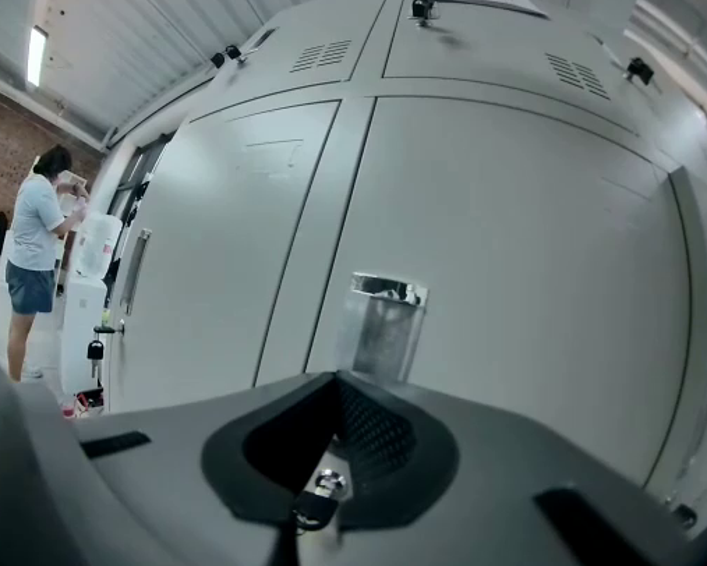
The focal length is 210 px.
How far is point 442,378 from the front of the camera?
0.098m

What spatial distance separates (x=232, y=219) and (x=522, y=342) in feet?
0.677

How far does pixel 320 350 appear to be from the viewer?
0.115m

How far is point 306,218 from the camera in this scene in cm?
13.0

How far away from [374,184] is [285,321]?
0.330 ft

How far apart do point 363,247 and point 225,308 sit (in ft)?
0.347

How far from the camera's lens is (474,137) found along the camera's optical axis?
0.367 feet

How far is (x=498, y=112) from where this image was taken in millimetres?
110

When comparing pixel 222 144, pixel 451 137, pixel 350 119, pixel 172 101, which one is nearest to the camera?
pixel 451 137

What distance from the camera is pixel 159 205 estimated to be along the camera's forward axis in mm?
184

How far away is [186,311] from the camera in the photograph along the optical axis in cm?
14.4

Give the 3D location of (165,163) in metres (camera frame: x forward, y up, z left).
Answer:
(0.203, 0.166, 0.264)

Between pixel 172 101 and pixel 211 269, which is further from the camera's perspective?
pixel 172 101

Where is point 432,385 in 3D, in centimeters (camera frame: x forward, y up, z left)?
(9.8, -5.1, -4.0)

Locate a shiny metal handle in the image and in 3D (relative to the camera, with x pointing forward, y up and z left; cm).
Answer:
(381,325), at (10.9, -2.2, -1.5)

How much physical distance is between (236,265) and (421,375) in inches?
5.42

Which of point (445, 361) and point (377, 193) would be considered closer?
point (445, 361)

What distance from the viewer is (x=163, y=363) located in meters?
0.144

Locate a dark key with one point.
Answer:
[314, 501]
